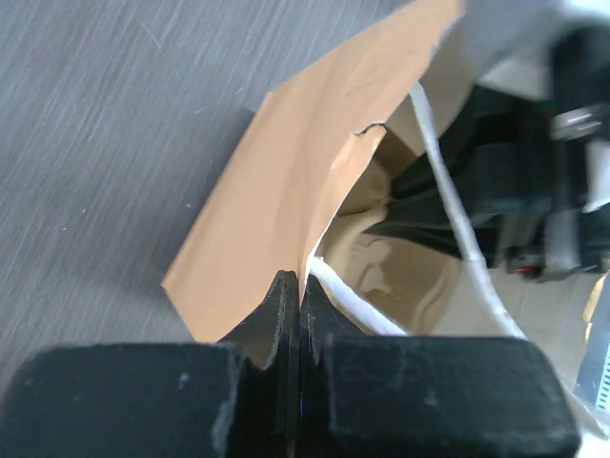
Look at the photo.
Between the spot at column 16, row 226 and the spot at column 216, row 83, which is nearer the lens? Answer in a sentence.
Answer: The nearer to the camera, of the spot at column 216, row 83 and the spot at column 16, row 226, is the spot at column 16, row 226.
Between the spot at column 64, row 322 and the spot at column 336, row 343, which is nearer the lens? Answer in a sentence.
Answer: The nearer to the camera, of the spot at column 336, row 343 and the spot at column 64, row 322, is the spot at column 336, row 343.
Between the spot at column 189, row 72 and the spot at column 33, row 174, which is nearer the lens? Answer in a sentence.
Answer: The nearer to the camera, of the spot at column 33, row 174 and the spot at column 189, row 72, is the spot at column 33, row 174.
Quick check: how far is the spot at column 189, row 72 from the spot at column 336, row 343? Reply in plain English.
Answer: Straight-line distance, the spot at column 189, row 72 to the spot at column 336, row 343: 39.4 cm.
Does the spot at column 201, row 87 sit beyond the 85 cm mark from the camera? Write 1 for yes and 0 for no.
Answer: 0
